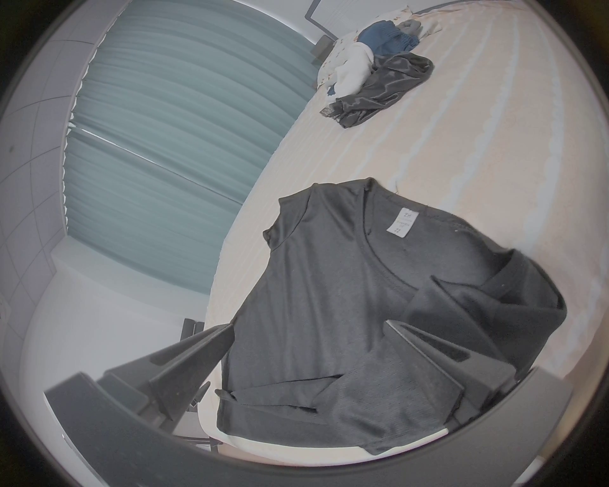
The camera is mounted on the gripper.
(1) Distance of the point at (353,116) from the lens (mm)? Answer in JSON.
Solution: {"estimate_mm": 291}
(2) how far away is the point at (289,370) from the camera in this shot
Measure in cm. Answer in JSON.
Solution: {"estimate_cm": 19.4}
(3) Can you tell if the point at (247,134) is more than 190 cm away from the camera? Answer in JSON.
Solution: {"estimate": false}
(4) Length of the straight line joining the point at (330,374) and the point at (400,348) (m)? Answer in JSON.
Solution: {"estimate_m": 0.114}
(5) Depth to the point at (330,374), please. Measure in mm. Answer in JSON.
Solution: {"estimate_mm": 144}
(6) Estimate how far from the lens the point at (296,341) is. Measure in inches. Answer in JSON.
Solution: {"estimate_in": 8.2}
